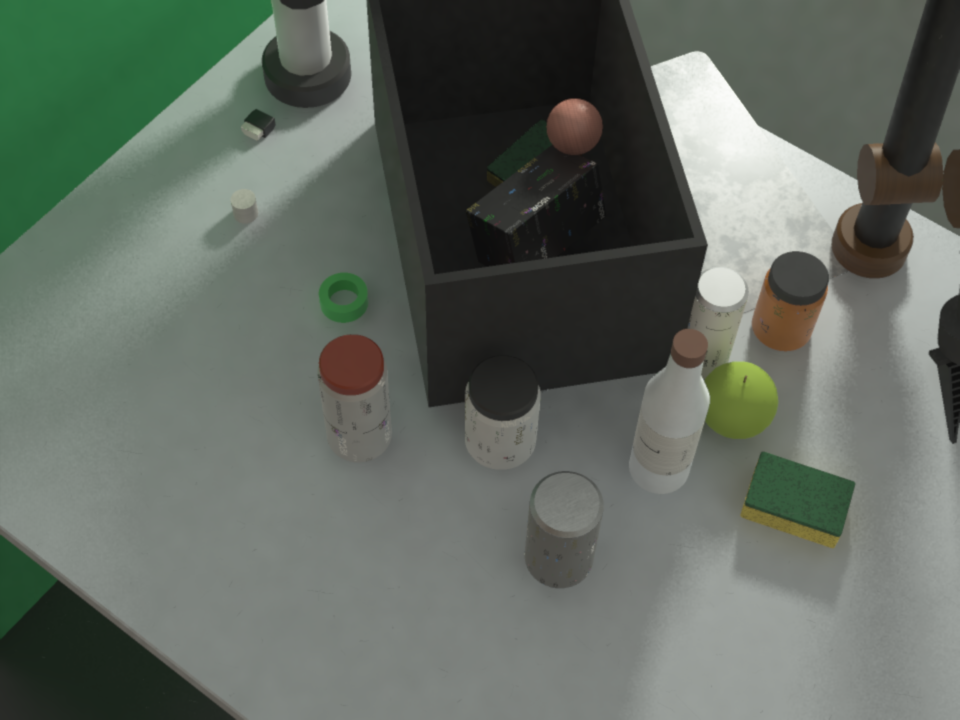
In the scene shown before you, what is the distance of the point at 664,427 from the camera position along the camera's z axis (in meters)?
1.358

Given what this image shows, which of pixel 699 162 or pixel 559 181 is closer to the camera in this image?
pixel 559 181

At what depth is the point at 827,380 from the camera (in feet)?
5.048

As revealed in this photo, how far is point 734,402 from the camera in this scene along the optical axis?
4.747ft

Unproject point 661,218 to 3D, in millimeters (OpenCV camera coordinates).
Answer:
(179, -139, 1471)

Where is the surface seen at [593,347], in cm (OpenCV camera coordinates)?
(11.2, -1.2, 147.2)

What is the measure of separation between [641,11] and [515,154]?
70.2 centimetres

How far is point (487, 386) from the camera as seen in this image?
4.589ft

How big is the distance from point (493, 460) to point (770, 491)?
26.8 cm

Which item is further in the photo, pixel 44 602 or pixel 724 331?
pixel 44 602

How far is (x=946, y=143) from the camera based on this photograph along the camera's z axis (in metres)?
2.055

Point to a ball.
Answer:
[574, 126]

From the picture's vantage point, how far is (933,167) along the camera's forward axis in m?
1.483

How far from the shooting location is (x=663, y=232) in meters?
1.471

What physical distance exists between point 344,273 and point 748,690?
1.942 feet

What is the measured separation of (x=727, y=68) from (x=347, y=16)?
68.0cm

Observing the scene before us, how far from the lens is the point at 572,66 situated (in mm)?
1672

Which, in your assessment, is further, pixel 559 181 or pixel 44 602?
pixel 44 602
